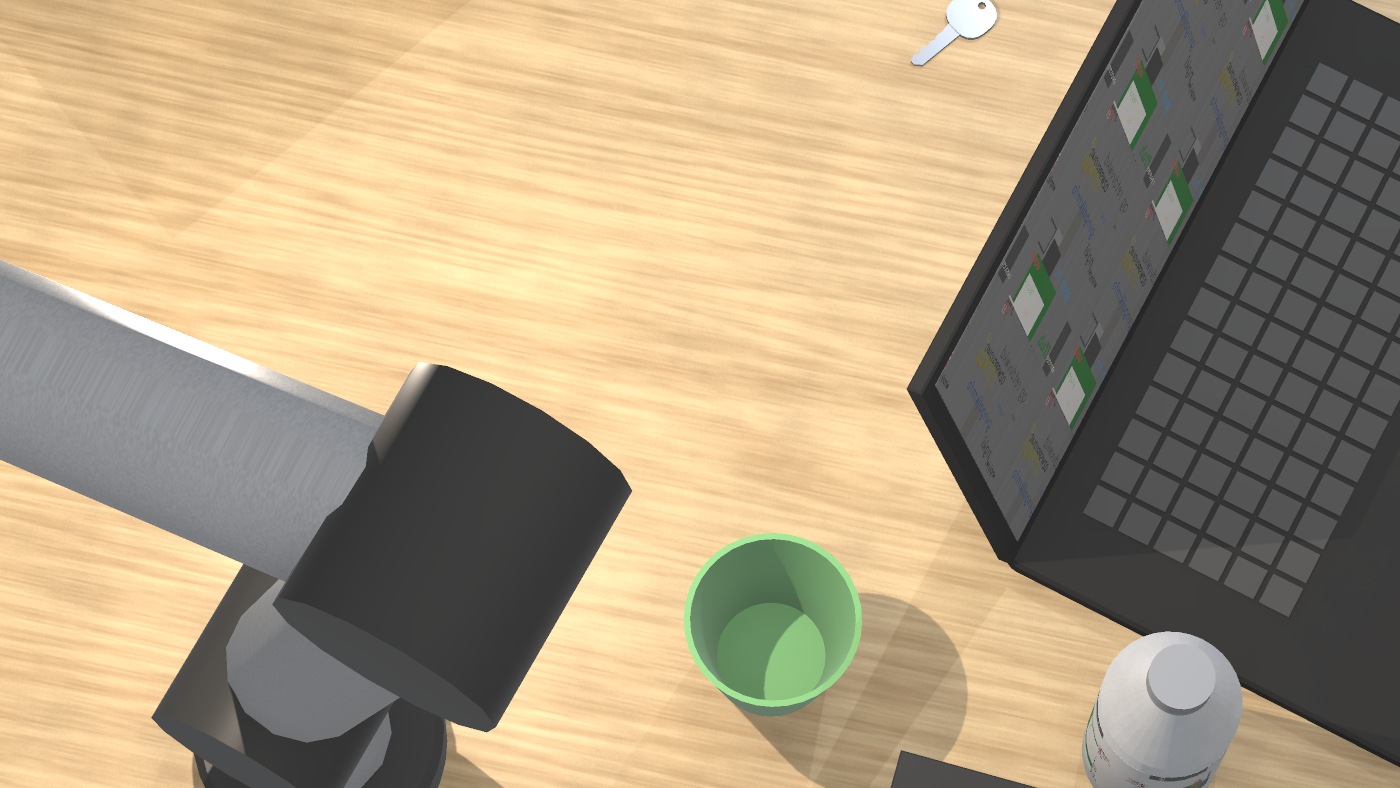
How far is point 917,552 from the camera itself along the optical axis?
2266mm

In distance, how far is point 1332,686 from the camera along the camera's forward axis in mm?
2234

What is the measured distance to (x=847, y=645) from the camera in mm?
2186

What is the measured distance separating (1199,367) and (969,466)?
18.0cm

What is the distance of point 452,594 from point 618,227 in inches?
28.42

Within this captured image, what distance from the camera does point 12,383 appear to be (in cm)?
169.4

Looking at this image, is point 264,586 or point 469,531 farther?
point 264,586

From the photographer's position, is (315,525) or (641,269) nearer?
(315,525)

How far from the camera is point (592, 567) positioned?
2264mm

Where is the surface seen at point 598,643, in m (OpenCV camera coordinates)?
(-0.049, 0.121, 2.254)

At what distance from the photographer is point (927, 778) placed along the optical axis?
2.182 metres

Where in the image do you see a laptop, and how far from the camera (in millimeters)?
[1203, 349], 2281 millimeters

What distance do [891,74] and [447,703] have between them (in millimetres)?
762

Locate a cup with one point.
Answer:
(772, 622)

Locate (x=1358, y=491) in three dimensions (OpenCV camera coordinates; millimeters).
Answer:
(320, 47, 2261)

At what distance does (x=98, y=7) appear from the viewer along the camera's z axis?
7.700 feet

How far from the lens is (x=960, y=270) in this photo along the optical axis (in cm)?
230.6

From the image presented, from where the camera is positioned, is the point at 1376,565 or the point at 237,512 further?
the point at 1376,565

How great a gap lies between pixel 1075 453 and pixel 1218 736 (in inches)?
8.09
